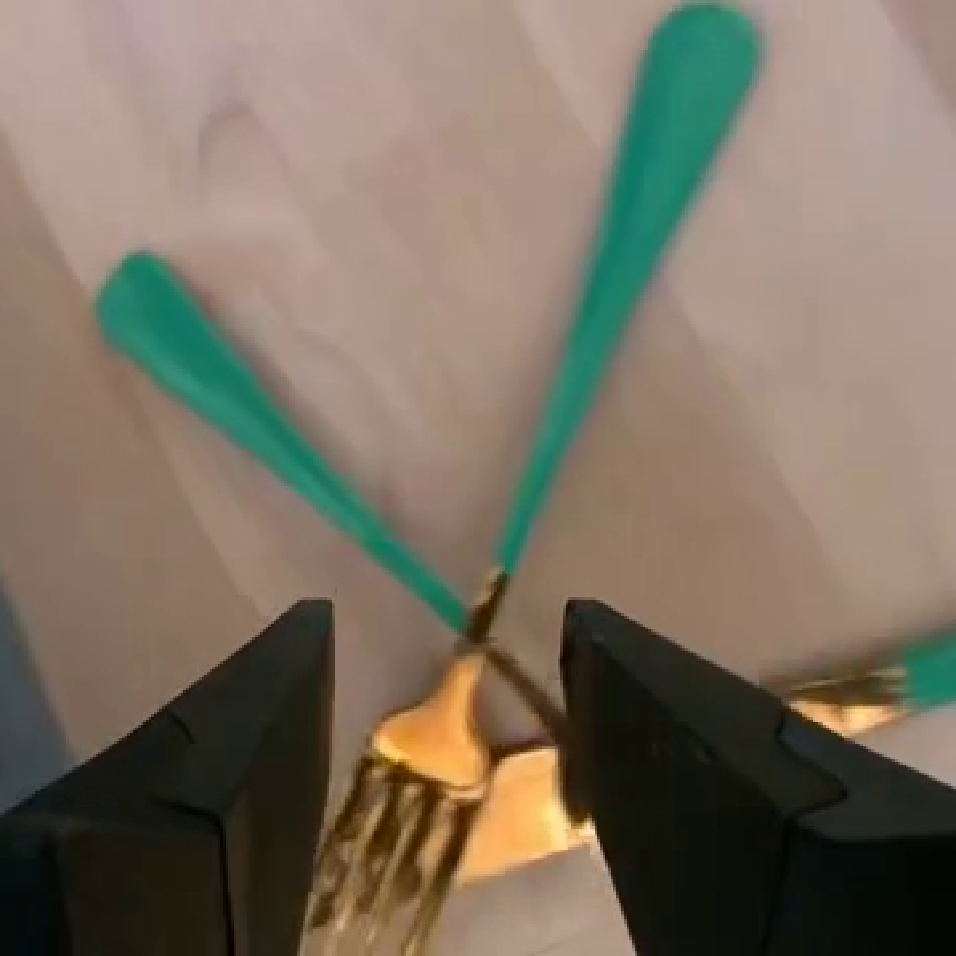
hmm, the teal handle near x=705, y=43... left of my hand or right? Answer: The teal handle near x=705, y=43 lies to the gripper's right.
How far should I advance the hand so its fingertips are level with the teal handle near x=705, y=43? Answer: The forward distance from the fingertips along the gripper's pointing direction to the teal handle near x=705, y=43 is 4.8cm.
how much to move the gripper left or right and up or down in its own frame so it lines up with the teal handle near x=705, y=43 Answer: To center the teal handle near x=705, y=43 on the tool axis, the gripper moves 3.8cm right and 7.4cm up.
